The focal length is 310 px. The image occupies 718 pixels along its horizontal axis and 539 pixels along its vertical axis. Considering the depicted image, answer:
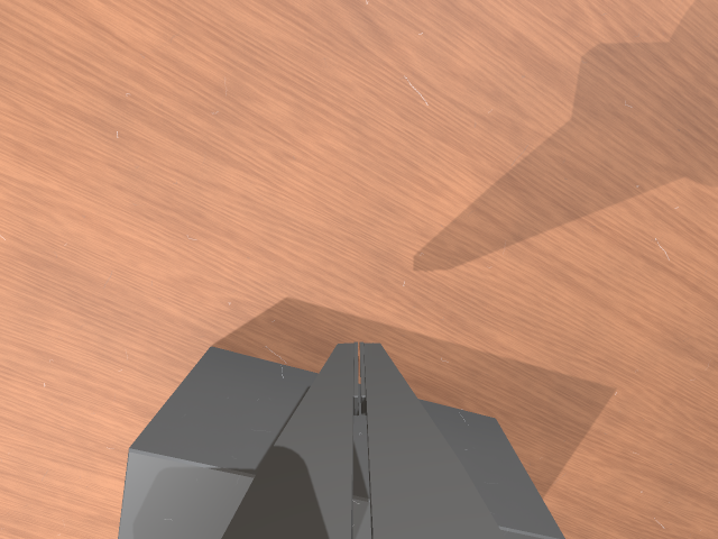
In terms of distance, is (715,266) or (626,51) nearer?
(626,51)

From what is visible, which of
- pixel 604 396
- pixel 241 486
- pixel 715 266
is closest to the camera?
pixel 241 486

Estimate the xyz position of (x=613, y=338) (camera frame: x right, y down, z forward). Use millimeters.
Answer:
(155, 42, 189)

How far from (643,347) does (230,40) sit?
0.927ft

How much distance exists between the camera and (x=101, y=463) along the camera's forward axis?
8.29 inches

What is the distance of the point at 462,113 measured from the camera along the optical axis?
149 millimetres

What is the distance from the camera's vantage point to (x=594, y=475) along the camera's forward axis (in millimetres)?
224

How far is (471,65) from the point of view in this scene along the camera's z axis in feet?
0.47

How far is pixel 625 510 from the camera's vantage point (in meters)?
0.23

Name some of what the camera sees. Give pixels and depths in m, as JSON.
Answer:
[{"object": "box", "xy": [241, 426], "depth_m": 0.140}]

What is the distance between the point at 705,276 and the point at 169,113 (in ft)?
0.99

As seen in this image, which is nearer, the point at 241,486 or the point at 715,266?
the point at 241,486

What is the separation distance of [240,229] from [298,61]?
0.279 feet

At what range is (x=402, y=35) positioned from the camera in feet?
0.46

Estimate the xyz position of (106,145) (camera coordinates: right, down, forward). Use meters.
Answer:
(-0.123, -0.060, 0.150)

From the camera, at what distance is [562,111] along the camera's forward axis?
5.90 inches

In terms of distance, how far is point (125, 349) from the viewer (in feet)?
0.60

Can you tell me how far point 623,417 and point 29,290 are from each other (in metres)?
0.37
